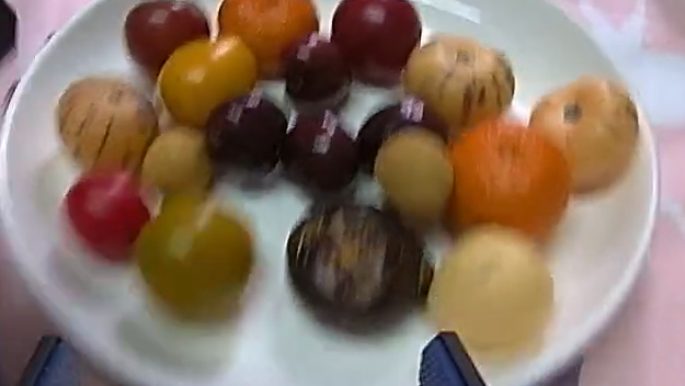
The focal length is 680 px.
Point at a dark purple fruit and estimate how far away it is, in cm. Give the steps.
Pixel: (319, 155)
Endpoints: (283, 151), (358, 151)
Span in pixels = 358 - 283 = 75 px
Actual span ~ 2.7 cm
Distance from the camera = focal length * actual span / span in pixels = 680 * 2.7 / 75 = 24.5 cm
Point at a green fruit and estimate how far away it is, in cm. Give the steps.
Pixel: (192, 253)
Endpoints: (169, 310), (222, 204)
Span in pixels = sqrt((222 - 169)**2 + (310 - 204)**2) = 119 px
Actual span ~ 3.7 cm
Distance from the camera = focal length * actual span / span in pixels = 680 * 3.7 / 119 = 21.1 cm
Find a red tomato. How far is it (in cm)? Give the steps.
Pixel: (106, 208)
Endpoints: (85, 246), (128, 172)
Span in pixels = sqrt((128 - 85)**2 + (246 - 172)**2) = 86 px
Actual span ~ 3.0 cm
Distance from the camera = focal length * actual span / span in pixels = 680 * 3.0 / 86 = 23.7 cm
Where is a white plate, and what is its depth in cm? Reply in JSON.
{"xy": [283, 377], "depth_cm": 20.7}
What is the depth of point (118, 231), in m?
0.227
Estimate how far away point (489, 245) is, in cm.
19.2
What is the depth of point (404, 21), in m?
0.271
